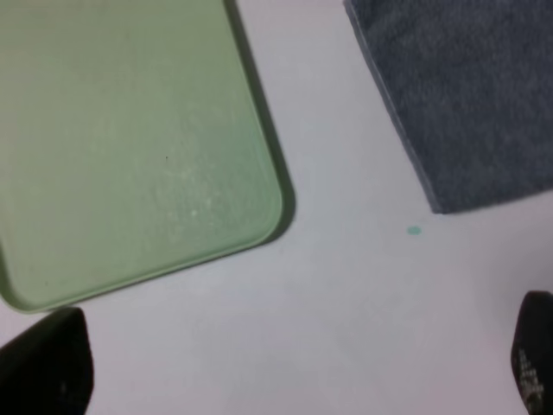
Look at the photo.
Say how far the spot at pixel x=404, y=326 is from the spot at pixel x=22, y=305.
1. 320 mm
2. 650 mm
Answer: 1. 320 mm
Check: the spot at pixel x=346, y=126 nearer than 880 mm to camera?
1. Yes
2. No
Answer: 1. Yes
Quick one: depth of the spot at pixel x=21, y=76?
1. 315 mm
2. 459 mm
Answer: 2. 459 mm
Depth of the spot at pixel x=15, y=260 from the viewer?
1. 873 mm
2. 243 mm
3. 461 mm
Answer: 3. 461 mm
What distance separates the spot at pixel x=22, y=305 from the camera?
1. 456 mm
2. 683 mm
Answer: 1. 456 mm
